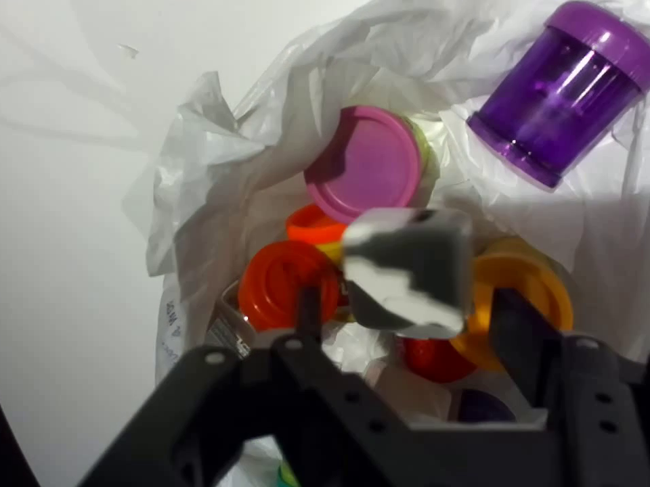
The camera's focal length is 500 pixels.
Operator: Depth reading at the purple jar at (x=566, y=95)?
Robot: 7.3 inches
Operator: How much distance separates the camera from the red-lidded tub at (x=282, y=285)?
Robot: 8.3 inches
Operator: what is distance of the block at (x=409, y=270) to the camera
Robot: 6.5 inches
